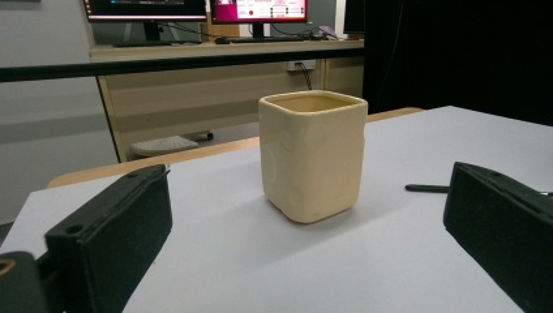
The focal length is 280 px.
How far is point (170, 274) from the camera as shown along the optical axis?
21.9cm

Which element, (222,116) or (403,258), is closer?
(403,258)

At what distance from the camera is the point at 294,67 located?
1579 mm

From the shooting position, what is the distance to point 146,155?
1.827 meters

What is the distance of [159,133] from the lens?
140.3cm

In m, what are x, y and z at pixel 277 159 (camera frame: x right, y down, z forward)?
(0.000, 0.003, 0.260)

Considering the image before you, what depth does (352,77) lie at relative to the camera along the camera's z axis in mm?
1823

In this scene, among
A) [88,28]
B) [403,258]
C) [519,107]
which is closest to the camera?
[403,258]

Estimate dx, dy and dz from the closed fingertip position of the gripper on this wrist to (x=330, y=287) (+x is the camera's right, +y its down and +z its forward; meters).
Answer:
(0.029, 0.087, 0.090)

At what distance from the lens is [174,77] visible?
1.329m

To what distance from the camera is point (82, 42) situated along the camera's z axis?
1.103 m

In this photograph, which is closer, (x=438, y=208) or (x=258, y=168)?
(x=438, y=208)

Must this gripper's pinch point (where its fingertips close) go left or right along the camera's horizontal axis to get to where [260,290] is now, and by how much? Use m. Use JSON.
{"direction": "left", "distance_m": 0.022}

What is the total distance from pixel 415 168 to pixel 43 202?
17.96 inches

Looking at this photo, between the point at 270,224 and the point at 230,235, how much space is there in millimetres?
39

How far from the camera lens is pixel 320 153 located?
23.8 cm

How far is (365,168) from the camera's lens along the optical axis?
0.379 meters

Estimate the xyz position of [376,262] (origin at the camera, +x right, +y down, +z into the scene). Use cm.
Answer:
(7.9, 8.5, 22.4)

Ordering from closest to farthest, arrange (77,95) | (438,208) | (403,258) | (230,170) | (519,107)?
(403,258) → (438,208) → (230,170) → (519,107) → (77,95)

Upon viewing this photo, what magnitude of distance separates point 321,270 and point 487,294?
0.373 feet

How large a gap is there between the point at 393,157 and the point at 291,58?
36.91 inches

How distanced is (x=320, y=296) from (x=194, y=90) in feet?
4.426

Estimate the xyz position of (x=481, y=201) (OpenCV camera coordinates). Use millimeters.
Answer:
(54, 12, 74)

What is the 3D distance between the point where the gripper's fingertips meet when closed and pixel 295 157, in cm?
12.5

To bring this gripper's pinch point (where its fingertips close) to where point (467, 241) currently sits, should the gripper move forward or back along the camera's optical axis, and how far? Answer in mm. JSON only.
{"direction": "back", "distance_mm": 33}

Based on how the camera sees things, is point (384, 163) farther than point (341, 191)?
Yes

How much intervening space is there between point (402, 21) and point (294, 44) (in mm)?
554
